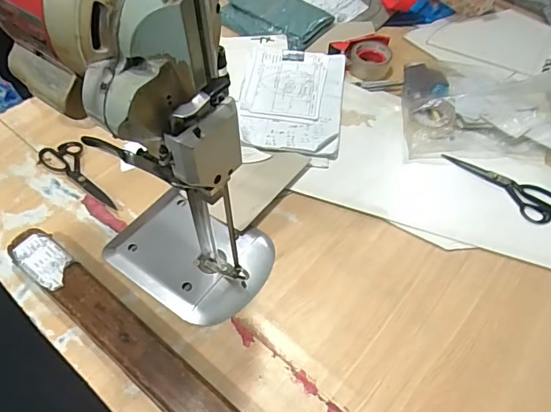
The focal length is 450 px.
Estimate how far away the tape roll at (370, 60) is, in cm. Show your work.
Edge pixels: (348, 59), (392, 59)
Physical size across the line of sight ≈ 10.0 cm
Size in pixels = 392 - 348 = 44 px
Depth = focal length · physical size / size in pixels = 450 · 10.0 / 44 = 102.3 cm
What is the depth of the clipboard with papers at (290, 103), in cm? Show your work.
Edge pixels: (290, 50), (290, 151)
Physical size across the line of sight ≈ 21.5 cm
Size in pixels = 151 - 50 = 101 px
Depth = focal length · physical size / size in pixels = 450 · 21.5 / 101 = 95.8 cm
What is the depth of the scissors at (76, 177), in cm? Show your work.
Edge pixels: (38, 159), (117, 207)
Physical size across the line of sight ≈ 17.6 cm
Size in pixels = √((117 - 38)² + (207 - 159)²) = 92 px
Depth = focal length · physical size / size in pixels = 450 · 17.6 / 92 = 86.1 cm
